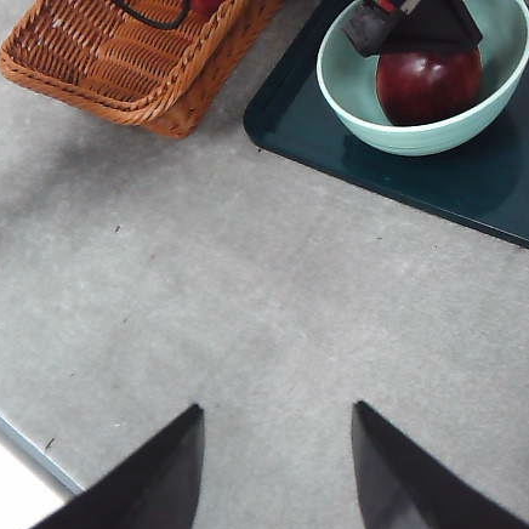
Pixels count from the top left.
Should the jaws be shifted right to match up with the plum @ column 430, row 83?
yep
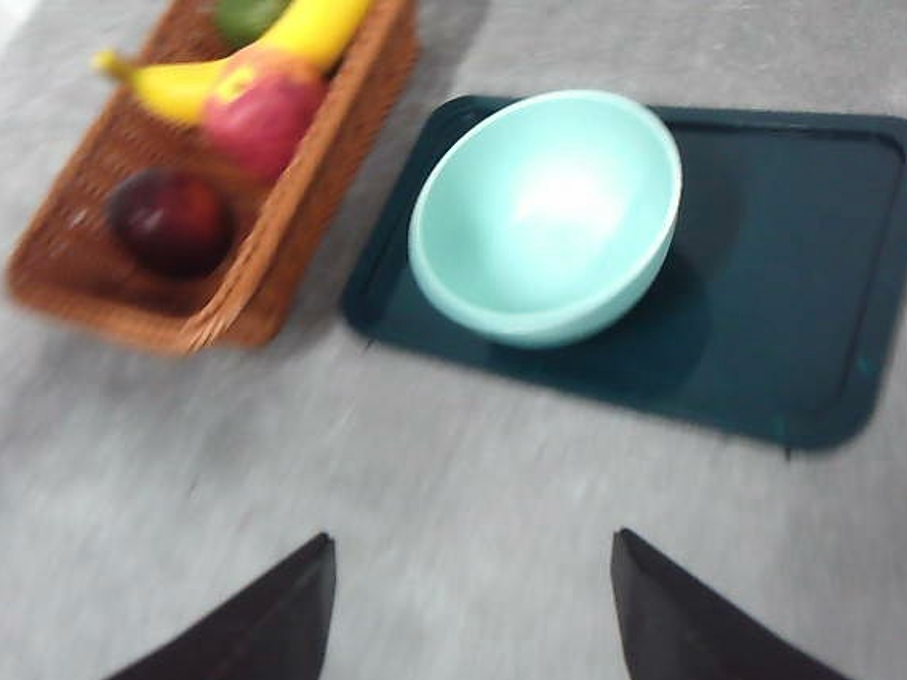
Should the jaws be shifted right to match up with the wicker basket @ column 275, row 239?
nope
